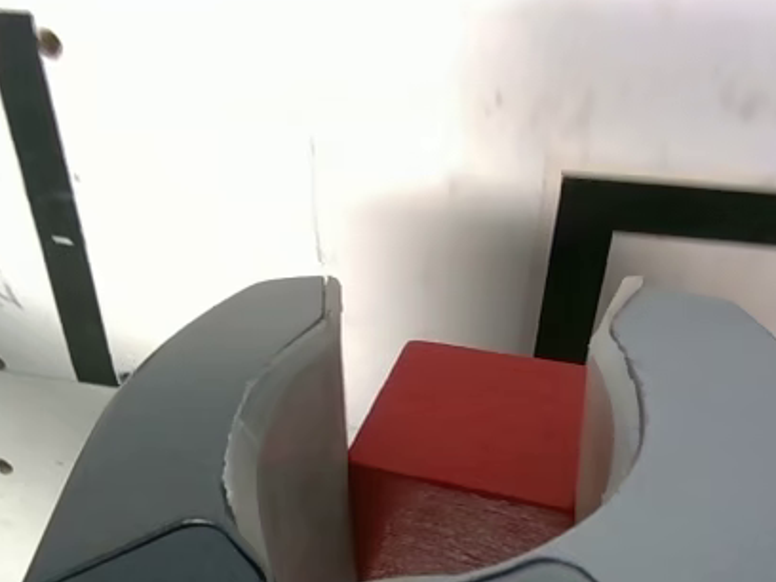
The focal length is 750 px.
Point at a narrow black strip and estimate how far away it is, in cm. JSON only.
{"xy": [8, 29], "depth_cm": 24.1}
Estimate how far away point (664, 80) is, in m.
0.205
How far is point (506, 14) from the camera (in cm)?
20.5
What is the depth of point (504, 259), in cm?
24.6
